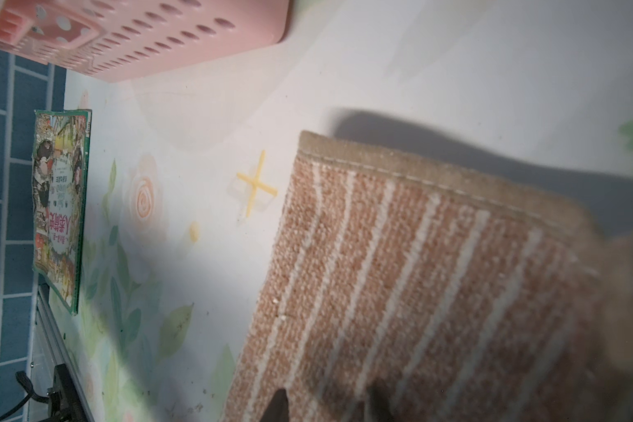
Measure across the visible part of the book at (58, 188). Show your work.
Real span ≈ 23.6 cm
Endpoints: (52, 289), (63, 111)
Apparent span = √((63 − 52)² + (289 − 111)²) = 178 px
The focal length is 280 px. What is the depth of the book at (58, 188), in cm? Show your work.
Depth = focal length × real span / apparent span = 280 × 23.6 / 178 = 37.1 cm
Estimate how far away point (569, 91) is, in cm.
6.9
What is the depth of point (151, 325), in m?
0.217
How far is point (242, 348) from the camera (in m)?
0.133
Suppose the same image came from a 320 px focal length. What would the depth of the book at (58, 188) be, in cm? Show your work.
Depth = focal length × real span / apparent span = 320 × 23.6 / 178 = 42.4 cm
